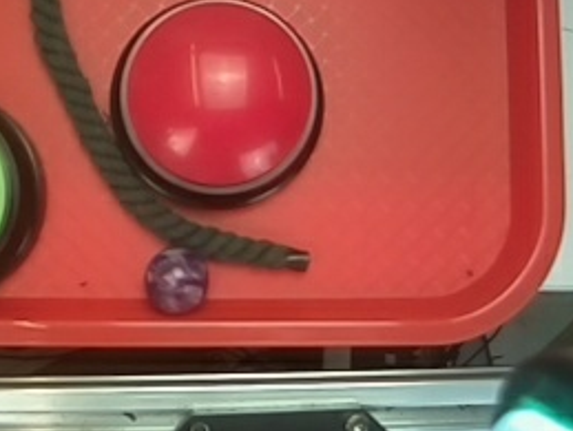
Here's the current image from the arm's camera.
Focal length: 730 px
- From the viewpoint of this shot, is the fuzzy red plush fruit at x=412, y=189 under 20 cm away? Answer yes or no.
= Fuzzy red plush fruit not found.
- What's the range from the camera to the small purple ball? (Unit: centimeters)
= 28.1
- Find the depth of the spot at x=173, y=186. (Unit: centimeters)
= 28.6
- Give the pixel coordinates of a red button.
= x=220, y=93
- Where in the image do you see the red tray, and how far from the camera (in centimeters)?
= x=417, y=69, 31.2 cm
